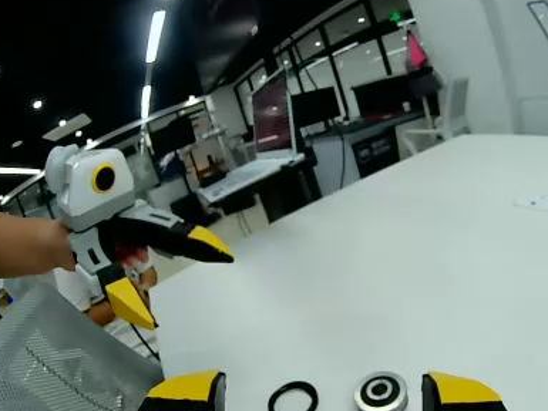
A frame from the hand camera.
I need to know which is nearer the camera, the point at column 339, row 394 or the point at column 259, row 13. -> Of the point at column 259, row 13 and the point at column 339, row 394, the one nearer the lens is the point at column 339, row 394.
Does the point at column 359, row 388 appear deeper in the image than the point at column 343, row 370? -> No.
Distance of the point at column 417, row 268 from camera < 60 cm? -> Yes.
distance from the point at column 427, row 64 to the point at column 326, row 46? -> The point at column 326, row 46 lies at a distance from the point at column 427, row 64 of about 201.0 cm.
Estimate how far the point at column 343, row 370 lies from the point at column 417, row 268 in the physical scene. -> The vector from the point at column 417, row 268 to the point at column 343, row 370 has a length of 17.6 cm.
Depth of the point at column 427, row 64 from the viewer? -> The camera sees the point at column 427, row 64 at a depth of 190.6 cm.
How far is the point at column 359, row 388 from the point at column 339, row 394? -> The point at column 339, row 394 lies at a distance from the point at column 359, row 388 of about 3.0 cm.
